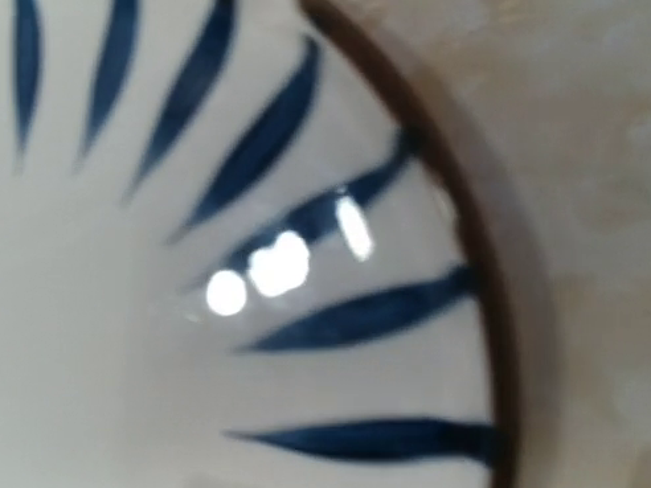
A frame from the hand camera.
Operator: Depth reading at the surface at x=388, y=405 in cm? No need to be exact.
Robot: roughly 12 centimeters
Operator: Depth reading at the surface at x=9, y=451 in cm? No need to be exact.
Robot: roughly 14 centimeters
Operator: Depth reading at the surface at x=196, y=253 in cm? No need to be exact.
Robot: roughly 13 centimeters
